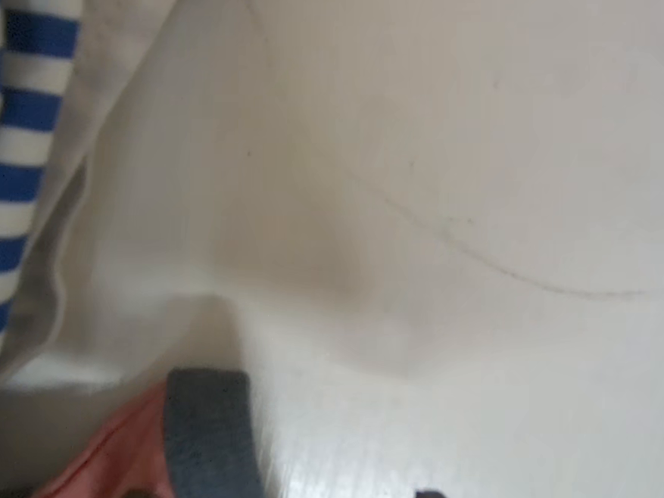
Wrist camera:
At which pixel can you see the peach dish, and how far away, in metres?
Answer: Not visible.
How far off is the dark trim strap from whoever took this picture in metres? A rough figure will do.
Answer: 0.10
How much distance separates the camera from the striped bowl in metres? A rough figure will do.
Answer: Not visible.
